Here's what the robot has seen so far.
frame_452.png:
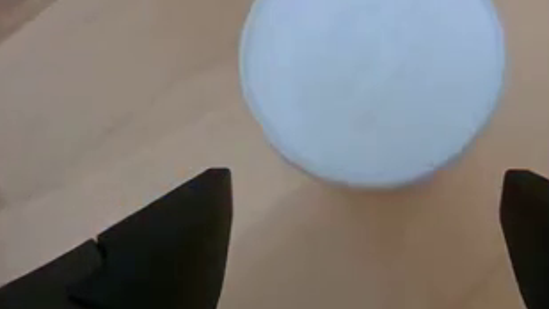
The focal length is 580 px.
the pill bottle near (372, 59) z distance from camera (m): 0.103
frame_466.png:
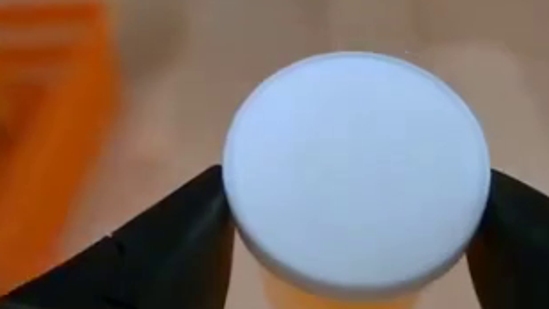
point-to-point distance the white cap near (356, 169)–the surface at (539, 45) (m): 0.252
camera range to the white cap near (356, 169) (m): 0.101
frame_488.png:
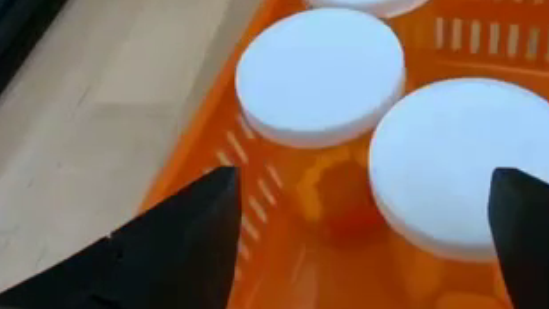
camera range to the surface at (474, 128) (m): 0.135
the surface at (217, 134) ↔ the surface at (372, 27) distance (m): 0.055
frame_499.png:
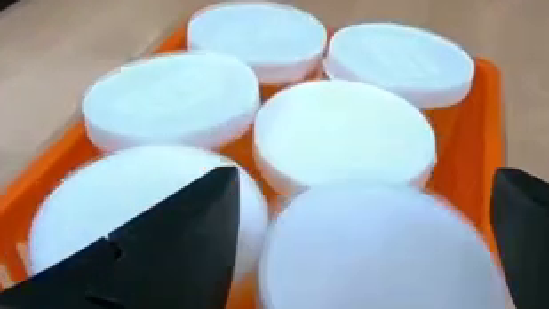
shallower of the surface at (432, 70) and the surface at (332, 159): surface at (332, 159)
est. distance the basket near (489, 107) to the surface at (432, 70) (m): 0.025
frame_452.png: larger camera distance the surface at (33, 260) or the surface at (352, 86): surface at (33, 260)
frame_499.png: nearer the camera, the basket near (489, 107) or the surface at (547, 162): basket near (489, 107)
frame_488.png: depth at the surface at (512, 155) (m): 0.129
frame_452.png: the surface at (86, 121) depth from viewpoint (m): 0.174
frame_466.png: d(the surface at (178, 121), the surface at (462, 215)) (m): 0.234
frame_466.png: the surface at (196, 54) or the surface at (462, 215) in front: surface at (462, 215)
